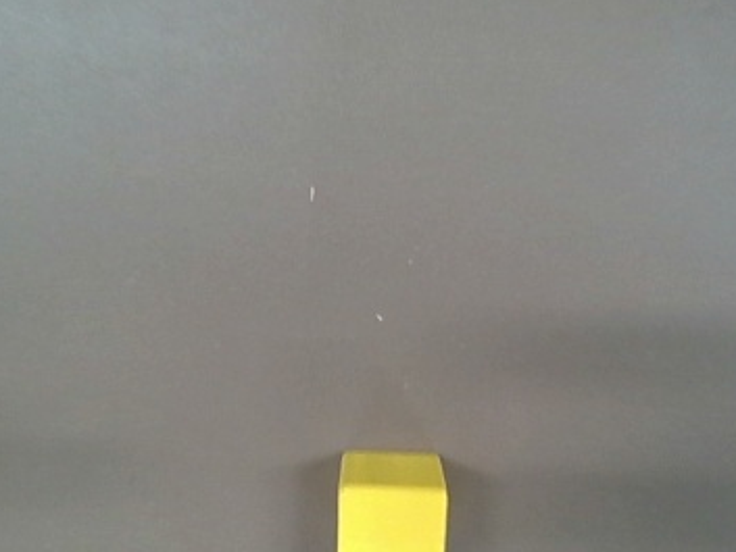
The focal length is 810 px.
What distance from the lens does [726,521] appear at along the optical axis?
407 mm

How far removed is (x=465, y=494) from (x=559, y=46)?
22.1cm

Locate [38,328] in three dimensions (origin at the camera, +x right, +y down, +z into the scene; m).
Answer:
(-0.164, 0.026, 0.397)

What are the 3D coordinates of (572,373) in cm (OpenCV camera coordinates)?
(10.1, 4.9, 39.7)

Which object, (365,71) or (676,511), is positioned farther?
(676,511)

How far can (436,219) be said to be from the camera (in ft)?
1.274

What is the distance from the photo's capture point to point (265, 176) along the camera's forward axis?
386 mm

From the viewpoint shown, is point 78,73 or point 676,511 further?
point 676,511

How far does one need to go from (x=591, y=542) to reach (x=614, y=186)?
0.597 feet

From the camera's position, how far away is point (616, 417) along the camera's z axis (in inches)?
15.75

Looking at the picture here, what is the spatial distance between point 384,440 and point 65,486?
0.168 metres

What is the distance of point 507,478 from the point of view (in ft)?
1.329

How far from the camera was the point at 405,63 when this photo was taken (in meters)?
0.379

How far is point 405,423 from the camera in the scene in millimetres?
402

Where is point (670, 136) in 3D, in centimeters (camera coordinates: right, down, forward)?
(14.0, -6.4, 38.2)

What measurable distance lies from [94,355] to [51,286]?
0.040 m

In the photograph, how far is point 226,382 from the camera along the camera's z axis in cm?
40.0

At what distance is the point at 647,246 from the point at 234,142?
20.1cm

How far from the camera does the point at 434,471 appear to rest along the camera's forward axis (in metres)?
0.378

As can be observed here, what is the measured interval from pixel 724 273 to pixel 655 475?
10.7 centimetres
